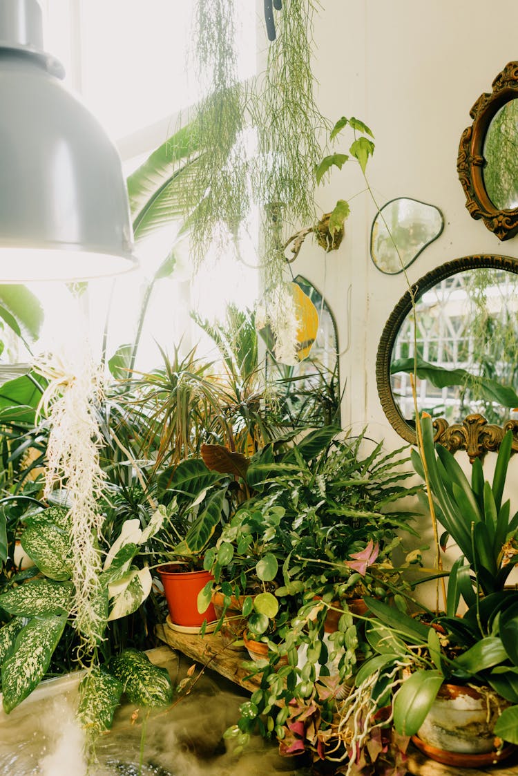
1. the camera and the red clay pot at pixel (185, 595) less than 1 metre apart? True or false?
False.
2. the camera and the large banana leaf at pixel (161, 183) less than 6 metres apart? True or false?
True.
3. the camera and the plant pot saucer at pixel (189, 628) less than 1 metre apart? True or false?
False.
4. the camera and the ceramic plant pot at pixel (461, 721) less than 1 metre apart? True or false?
False.
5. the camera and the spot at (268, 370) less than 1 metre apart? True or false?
False.
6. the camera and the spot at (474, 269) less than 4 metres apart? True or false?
True.
